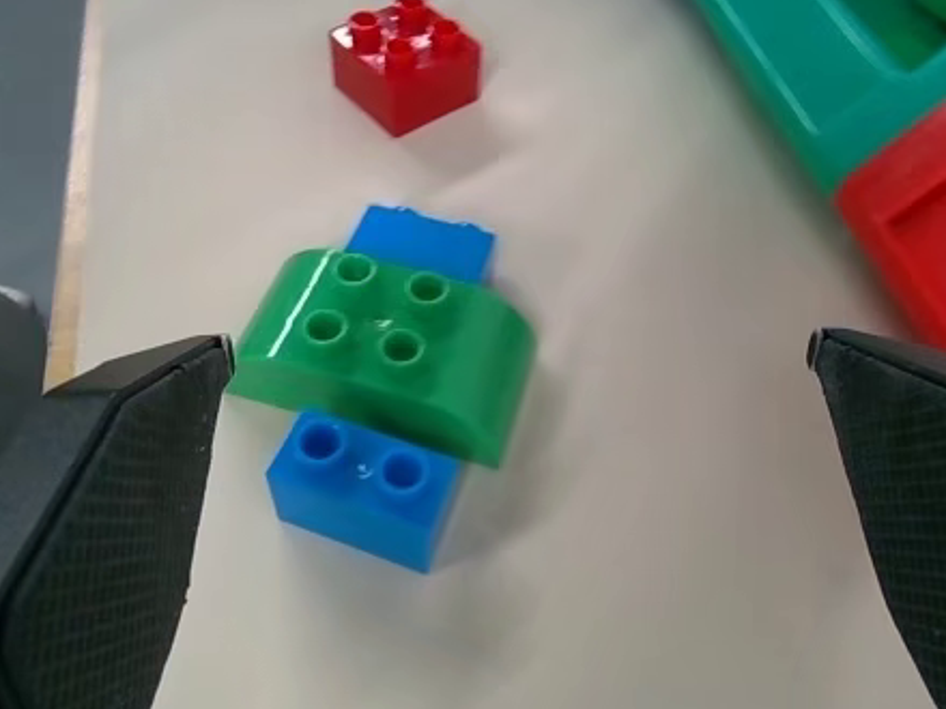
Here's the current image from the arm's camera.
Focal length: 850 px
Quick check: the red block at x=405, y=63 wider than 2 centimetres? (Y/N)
Y
